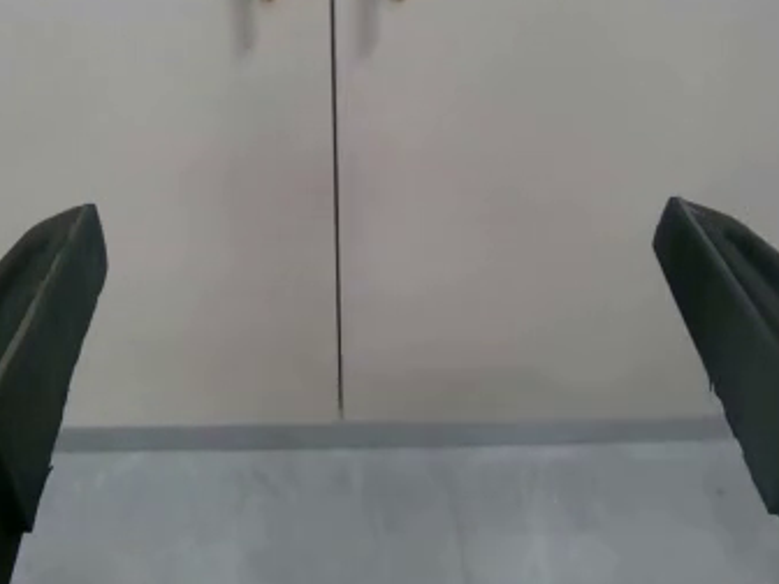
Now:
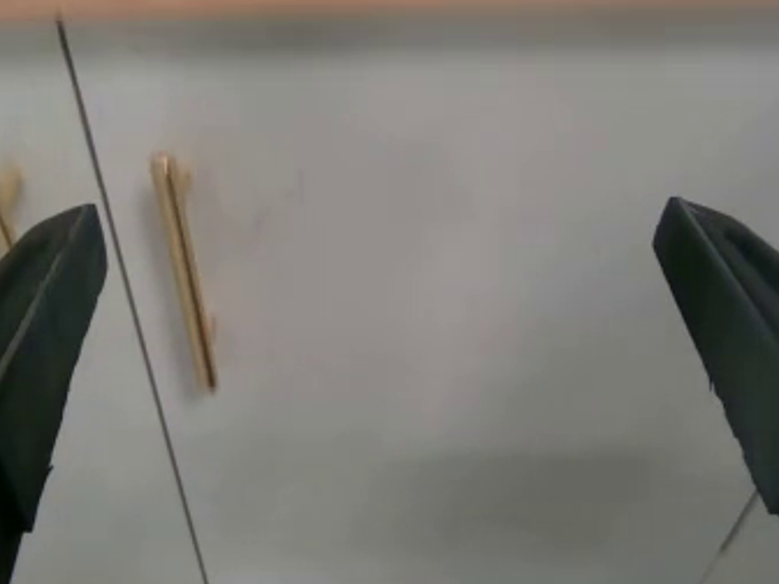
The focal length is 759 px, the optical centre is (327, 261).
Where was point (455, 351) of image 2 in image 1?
[608, 67]
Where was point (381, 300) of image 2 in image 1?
out of view
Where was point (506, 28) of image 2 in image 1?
out of view
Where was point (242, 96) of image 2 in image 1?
out of view
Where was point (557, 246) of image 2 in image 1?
out of view
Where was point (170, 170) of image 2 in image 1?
out of view
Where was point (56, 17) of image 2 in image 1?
out of view
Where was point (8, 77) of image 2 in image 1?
out of view
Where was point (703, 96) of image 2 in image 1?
out of view
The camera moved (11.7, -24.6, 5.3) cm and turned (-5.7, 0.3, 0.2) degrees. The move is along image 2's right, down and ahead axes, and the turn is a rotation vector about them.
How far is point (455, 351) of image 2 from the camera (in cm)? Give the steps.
In image 1: (608, 67)
Lens distortion: small
Corrected for the turn = (608, 67) rotated by (5.7, -0.3, -0.2) degrees = (611, -16)
Shift in y = -16 - 351 = -367 px
Pixels from centre = -16 - 261 = -277 px
Depth = (focal length * move down - pixels from centre * move ahead) / shift = (759 * (-24.6) - (-277) * 5.3) / (-367) = (-18671.4 - (-1468.1)) / (-367) = -17203.3 / (-367) = 46.9 cm
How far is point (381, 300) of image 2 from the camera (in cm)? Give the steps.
In image 1: out of view, so can't triangulate
Depth by eye: about 42.6 cm
